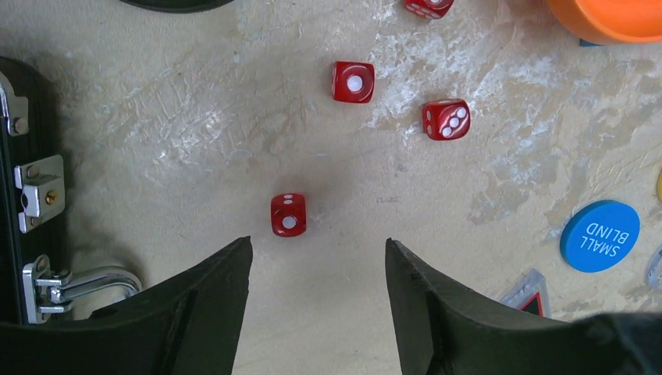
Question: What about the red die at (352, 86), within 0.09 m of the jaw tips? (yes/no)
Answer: yes

